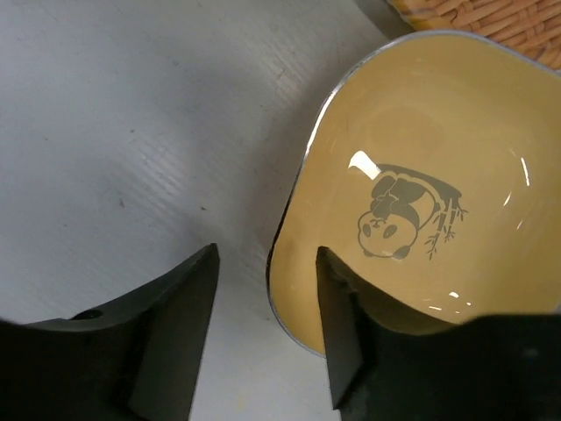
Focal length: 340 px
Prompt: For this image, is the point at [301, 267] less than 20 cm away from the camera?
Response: yep

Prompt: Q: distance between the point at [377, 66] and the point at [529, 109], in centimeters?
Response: Around 7.2 cm.

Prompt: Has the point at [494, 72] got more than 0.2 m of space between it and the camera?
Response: nope

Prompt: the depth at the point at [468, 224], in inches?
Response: It's roughly 7.1 in from the lens.

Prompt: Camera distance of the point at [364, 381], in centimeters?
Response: The point at [364, 381] sits about 6.4 cm away.

